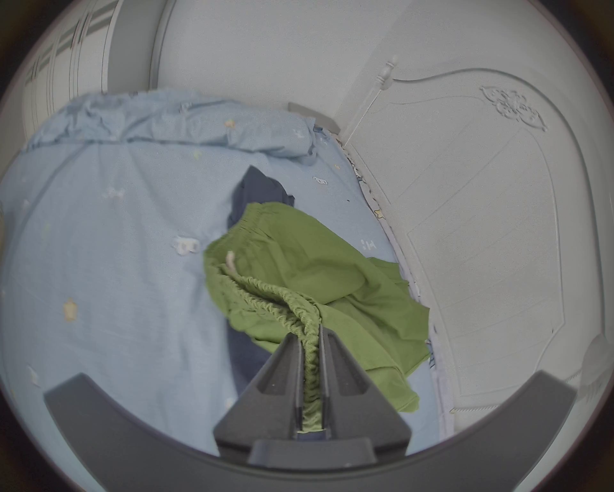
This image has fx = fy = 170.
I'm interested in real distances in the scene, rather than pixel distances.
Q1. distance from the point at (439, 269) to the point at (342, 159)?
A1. 57.2 centimeters

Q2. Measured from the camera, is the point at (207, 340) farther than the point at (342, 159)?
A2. no

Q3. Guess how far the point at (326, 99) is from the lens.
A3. 106.8 centimeters

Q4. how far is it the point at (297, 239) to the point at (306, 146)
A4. 38.4 centimeters

